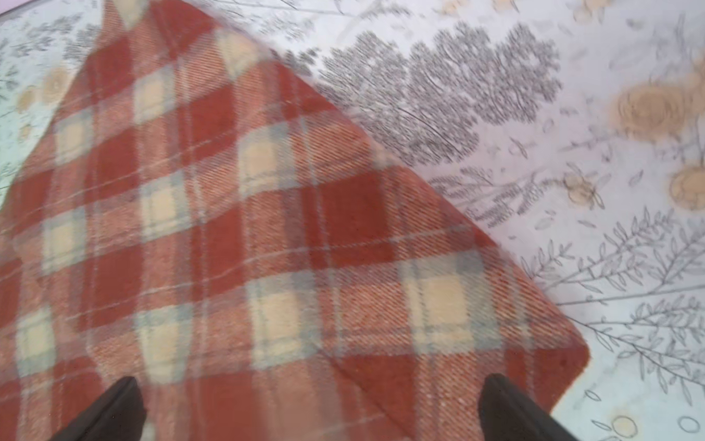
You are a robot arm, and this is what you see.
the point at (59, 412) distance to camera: 244 mm.
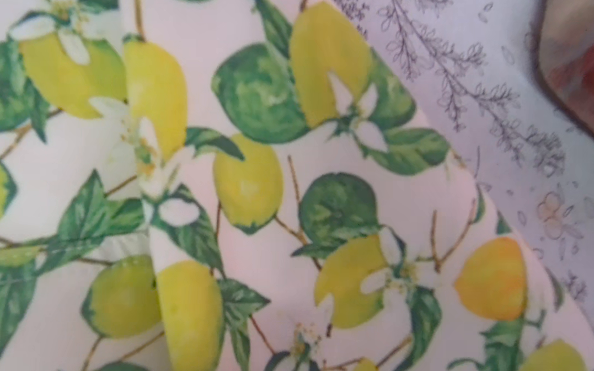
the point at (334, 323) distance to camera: 117 mm.
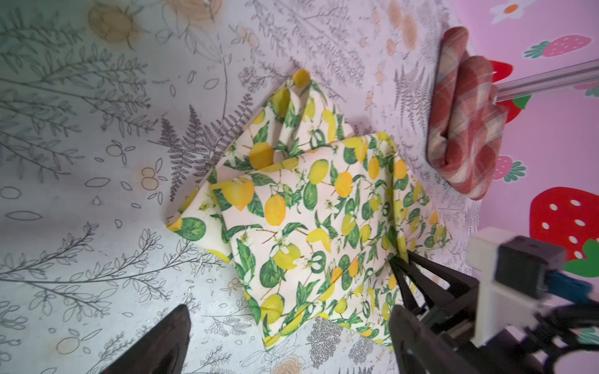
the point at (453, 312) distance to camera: 190 mm.
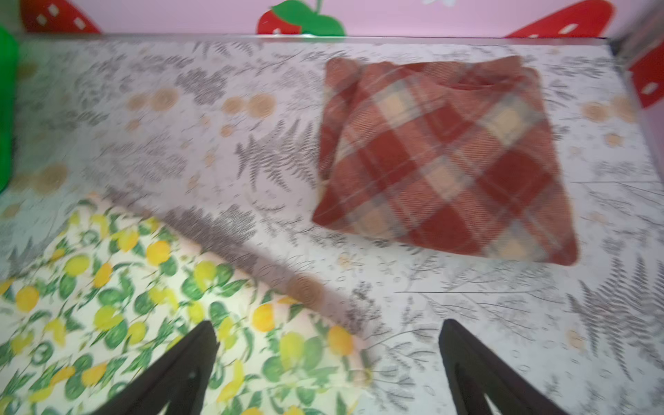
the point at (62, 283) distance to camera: 245 mm.
